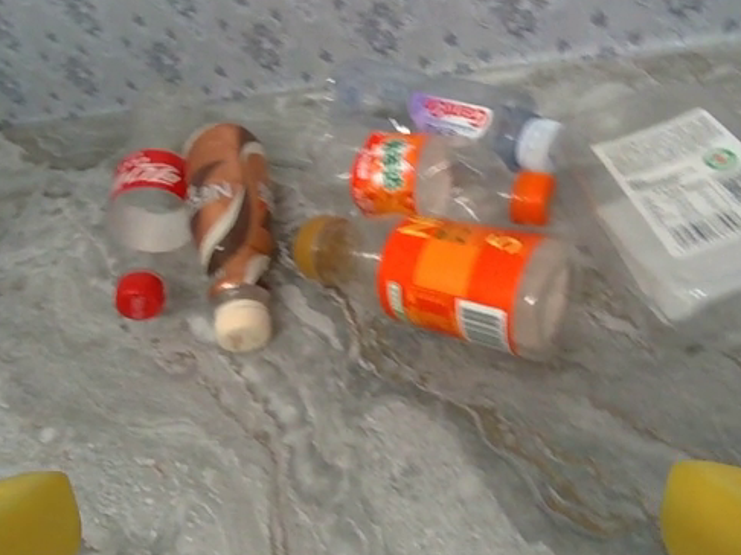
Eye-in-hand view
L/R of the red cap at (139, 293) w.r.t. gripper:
left
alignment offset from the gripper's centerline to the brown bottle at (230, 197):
8 centimetres to the left, then 5 centimetres down
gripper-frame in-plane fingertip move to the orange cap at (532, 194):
9 centimetres to the right, then 3 centimetres down
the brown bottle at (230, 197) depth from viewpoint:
38 centimetres
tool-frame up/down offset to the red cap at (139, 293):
10 centimetres down
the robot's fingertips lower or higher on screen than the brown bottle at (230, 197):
lower
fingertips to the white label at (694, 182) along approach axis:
20 centimetres
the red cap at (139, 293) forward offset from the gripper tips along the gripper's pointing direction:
25 centimetres
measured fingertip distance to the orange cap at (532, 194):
26 centimetres
